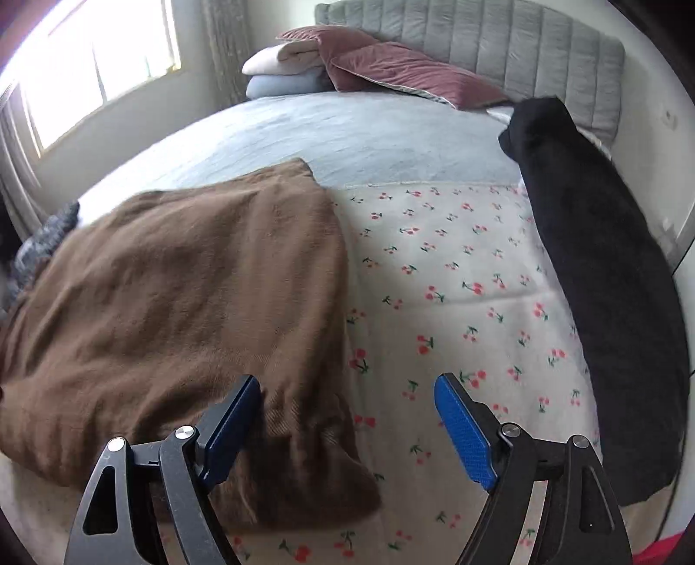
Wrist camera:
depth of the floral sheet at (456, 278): 189 mm
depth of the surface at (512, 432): 65 mm
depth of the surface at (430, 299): 178 mm
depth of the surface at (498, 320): 165 mm
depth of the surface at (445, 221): 232 mm
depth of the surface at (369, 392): 142 mm
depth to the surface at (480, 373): 144 mm
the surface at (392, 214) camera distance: 240 mm
